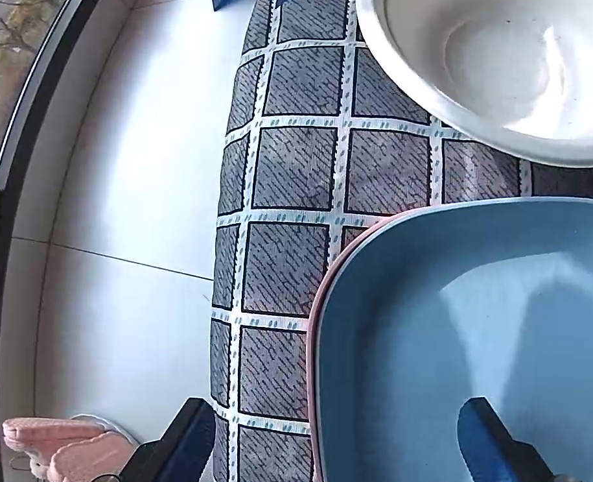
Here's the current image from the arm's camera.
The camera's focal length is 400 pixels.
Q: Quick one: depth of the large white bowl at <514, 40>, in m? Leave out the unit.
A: 0.160
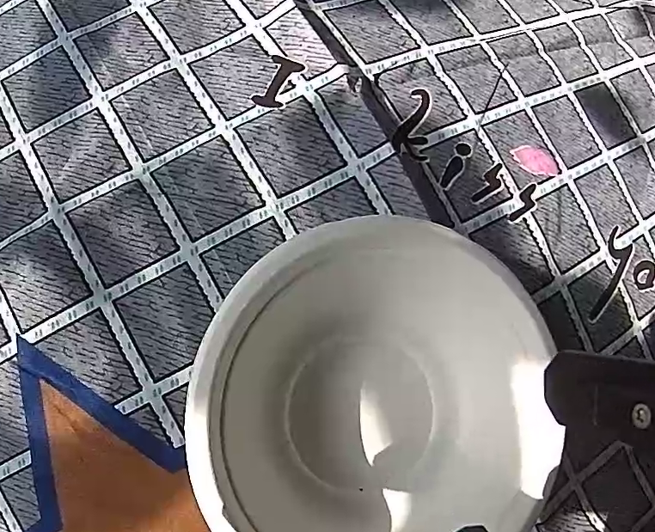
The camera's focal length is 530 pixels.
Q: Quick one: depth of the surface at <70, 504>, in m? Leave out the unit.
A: 0.185
